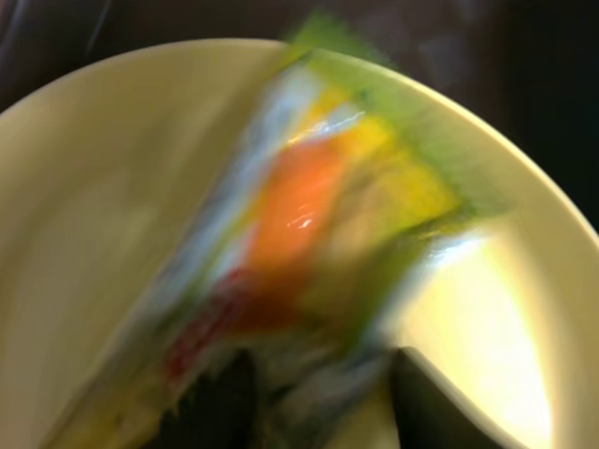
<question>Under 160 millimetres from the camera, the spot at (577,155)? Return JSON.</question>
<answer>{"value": true}</answer>
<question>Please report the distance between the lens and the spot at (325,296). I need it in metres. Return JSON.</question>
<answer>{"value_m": 0.087}</answer>
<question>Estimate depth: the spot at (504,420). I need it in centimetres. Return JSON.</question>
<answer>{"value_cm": 9.2}</answer>
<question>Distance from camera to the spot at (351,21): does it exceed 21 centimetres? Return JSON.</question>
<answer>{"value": false}</answer>
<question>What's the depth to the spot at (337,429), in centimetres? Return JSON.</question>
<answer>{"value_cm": 8.7}</answer>
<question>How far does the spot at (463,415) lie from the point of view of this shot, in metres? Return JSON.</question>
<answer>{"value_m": 0.061}</answer>
